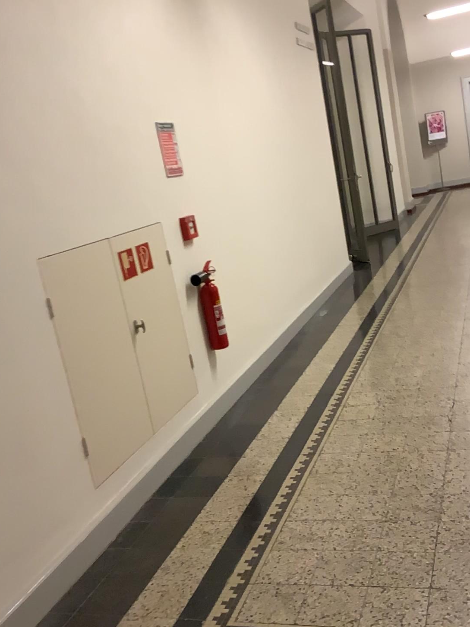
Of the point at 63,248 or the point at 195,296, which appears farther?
the point at 195,296

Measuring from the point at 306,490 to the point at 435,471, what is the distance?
56 cm

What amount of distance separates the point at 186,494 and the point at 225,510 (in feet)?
0.93

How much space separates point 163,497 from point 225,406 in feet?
3.52

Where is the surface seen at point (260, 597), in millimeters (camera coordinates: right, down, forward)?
(87, 950, 2343)

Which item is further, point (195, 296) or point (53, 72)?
point (195, 296)

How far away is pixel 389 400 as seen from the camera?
3.82 meters

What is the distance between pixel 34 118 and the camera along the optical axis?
2790 mm

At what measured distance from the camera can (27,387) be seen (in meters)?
2.60

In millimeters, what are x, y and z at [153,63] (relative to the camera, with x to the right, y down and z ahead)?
(-458, -1413, 3861)

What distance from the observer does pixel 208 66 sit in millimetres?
4638

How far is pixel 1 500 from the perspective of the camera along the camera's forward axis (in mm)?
2415

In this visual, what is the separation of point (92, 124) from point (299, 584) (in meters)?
2.17

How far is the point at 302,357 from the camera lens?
498 cm

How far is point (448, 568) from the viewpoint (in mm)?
2280

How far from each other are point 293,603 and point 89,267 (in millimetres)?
1626

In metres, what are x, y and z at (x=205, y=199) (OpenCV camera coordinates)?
(-0.19, -0.73, 4.38)

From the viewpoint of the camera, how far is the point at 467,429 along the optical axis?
326 centimetres

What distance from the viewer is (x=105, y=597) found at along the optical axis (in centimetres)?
253

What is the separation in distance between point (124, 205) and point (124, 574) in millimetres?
1708

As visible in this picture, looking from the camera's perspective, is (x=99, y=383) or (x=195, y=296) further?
(x=195, y=296)
